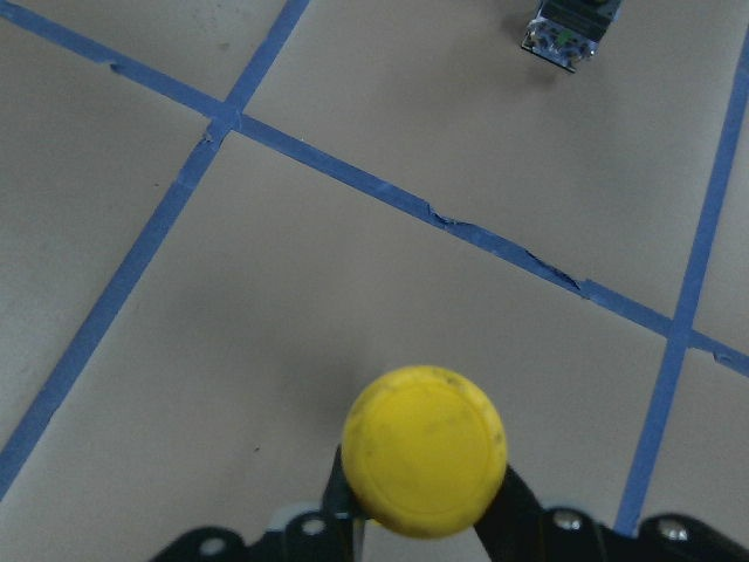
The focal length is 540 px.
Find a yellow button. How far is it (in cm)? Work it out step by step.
Position in the image: (425, 445)
Endpoints: (424, 365), (424, 536)
Size in pixels = 536 - 365 = 171 px
Physical size ≈ 4.0 cm
Distance from the camera = focal length * physical size / size in pixels = 540 * 4.0 / 171 = 12.6 cm
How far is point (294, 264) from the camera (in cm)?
24.2
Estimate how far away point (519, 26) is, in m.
0.290
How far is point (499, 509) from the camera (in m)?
0.121
